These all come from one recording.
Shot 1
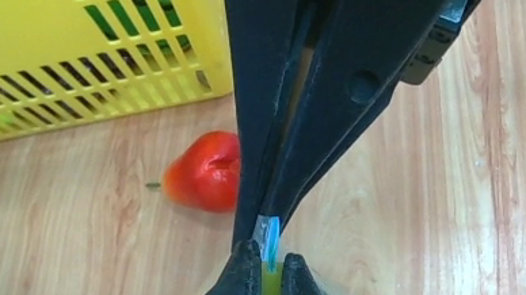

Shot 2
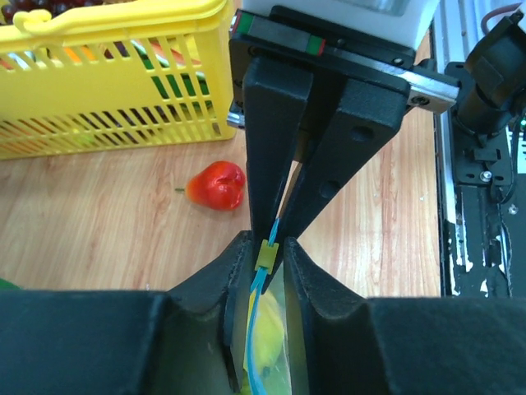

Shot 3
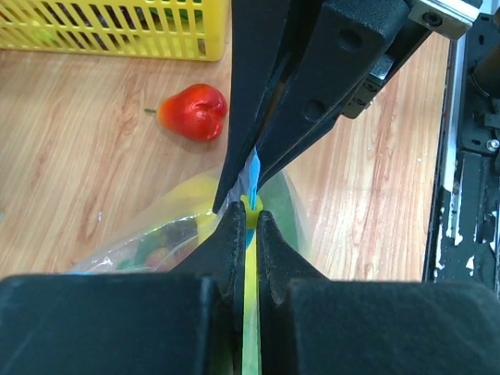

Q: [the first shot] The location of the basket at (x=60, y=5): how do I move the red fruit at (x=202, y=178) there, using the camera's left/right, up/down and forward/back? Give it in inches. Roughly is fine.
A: 3 inches to the left, 4 inches up, 3 inches back
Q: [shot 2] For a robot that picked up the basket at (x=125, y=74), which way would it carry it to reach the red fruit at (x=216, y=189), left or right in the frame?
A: right
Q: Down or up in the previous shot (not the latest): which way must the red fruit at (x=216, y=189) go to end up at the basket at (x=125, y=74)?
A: up
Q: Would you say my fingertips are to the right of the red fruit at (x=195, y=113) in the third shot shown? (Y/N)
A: Y
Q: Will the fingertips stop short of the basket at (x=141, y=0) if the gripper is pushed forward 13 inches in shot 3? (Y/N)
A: N
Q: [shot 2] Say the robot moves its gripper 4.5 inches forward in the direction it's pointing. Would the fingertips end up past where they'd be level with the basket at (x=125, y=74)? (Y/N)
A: N
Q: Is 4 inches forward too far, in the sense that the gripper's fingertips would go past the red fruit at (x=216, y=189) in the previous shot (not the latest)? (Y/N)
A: N
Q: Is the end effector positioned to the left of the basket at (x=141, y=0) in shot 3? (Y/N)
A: N
